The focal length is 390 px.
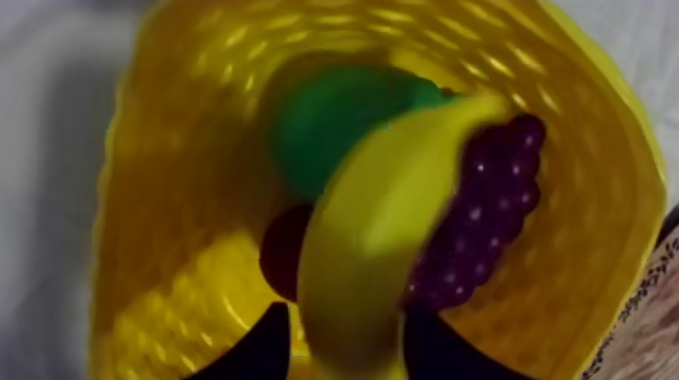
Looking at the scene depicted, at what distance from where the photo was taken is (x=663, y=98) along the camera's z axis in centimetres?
20.2

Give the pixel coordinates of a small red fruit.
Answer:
(282, 248)

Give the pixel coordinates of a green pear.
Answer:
(323, 121)

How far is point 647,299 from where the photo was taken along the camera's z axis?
0.774 feet

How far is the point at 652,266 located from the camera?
22.6cm

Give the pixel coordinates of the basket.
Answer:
(172,162)

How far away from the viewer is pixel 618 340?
246 mm

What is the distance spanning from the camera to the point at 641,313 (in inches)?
9.45

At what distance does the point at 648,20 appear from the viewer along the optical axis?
0.188 metres

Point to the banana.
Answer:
[389,222]
